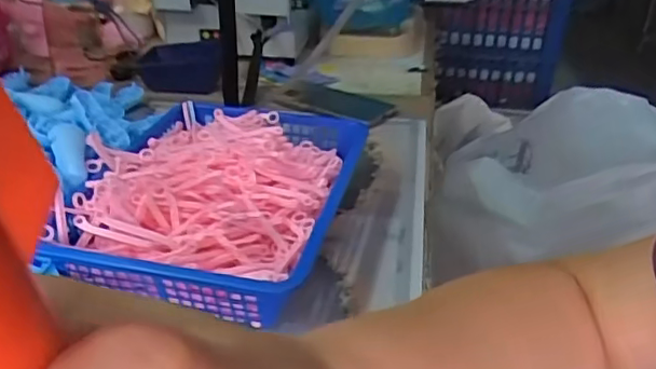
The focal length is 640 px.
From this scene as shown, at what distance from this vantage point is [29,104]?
1.963ft

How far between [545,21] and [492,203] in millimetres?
782

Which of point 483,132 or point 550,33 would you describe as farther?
point 550,33

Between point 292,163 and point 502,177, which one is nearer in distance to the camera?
point 292,163

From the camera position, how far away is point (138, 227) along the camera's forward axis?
50.0 centimetres

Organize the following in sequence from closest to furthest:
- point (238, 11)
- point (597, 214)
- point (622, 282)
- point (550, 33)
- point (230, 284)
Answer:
point (622, 282) → point (230, 284) → point (597, 214) → point (238, 11) → point (550, 33)

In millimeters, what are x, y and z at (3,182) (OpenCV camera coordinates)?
(-45, 0, 88)

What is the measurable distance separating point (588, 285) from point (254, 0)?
0.76 meters

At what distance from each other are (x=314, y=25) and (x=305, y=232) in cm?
57.6

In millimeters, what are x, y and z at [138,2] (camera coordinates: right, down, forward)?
(-297, -285, 998)

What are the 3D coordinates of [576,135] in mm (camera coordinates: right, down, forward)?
(416, -82, 1064)

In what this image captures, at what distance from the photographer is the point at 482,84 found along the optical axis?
5.174ft

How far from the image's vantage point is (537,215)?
850 mm

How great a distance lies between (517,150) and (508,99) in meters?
0.51

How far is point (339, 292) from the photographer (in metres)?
0.52

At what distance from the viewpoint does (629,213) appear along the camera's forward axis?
2.803 ft

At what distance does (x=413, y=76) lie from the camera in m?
0.97

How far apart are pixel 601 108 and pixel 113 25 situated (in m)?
0.78

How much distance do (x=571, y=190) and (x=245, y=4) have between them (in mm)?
539

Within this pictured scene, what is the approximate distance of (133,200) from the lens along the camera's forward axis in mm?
507

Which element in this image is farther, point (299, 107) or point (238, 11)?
point (238, 11)

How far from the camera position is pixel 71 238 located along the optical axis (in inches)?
19.61

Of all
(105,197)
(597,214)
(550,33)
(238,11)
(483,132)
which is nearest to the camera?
(105,197)
